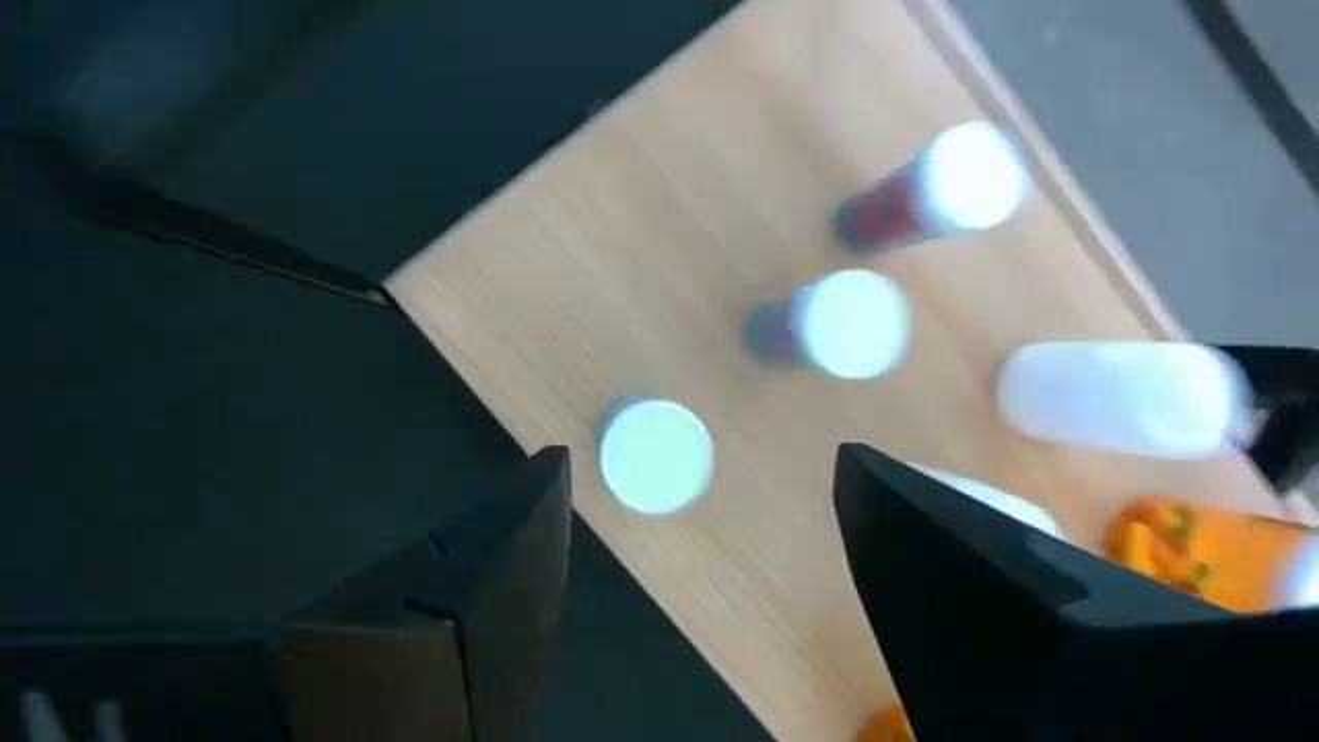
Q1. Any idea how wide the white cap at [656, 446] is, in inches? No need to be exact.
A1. The true width of the white cap at [656, 446] is 1 in.

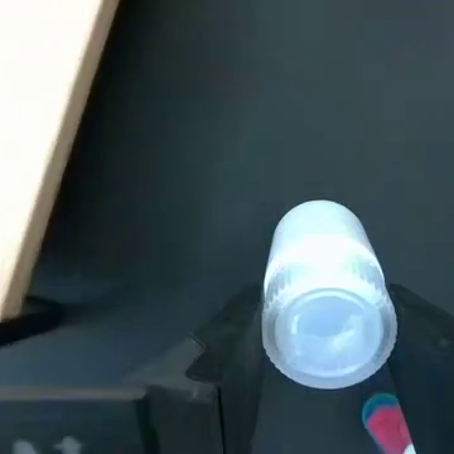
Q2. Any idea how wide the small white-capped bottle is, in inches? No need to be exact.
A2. The true width of the small white-capped bottle is 1 in.

